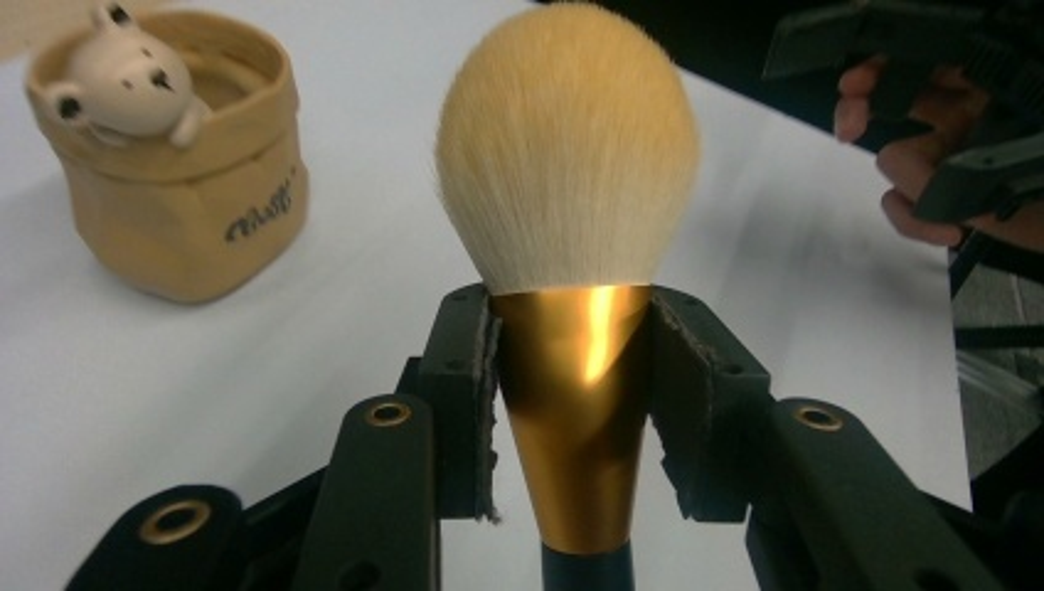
Question: Suppose the tan pot seen at x=190, y=215 gets flicked horizontally so it crosses the whole picture before leaving. Does it go right or left?
[a] left [b] right
Answer: b

Question: Which side border of the image, left or right, has more space between it and the tan pot seen at x=190, y=215?
[a] left [b] right
Answer: b

